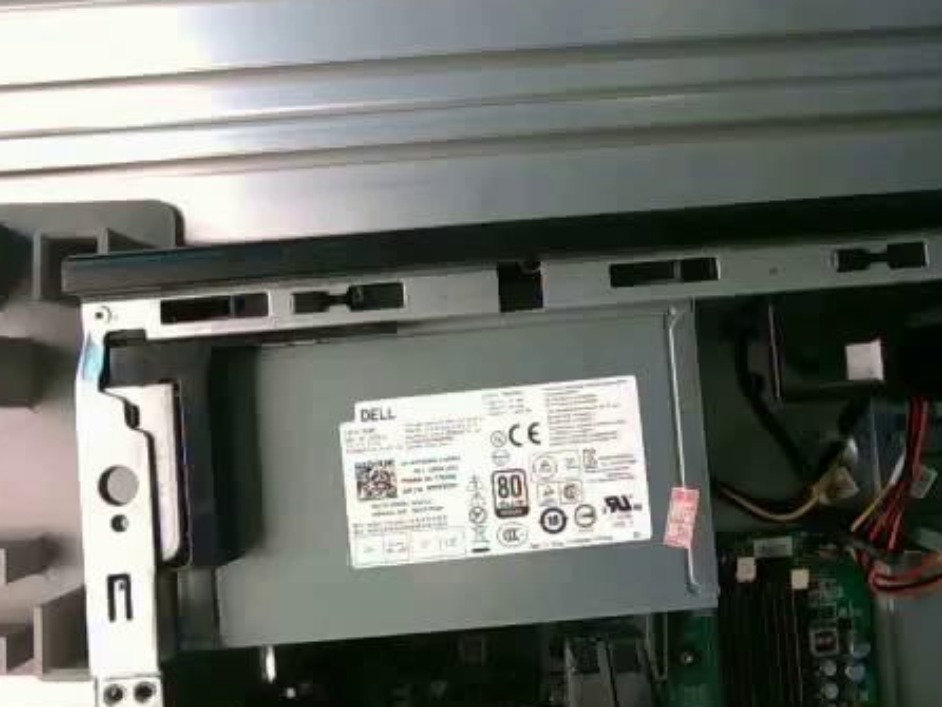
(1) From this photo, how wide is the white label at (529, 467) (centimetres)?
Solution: Approximately 4.2 centimeters.
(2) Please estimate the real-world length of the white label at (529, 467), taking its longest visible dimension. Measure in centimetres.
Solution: 7.6 centimeters, roughly.
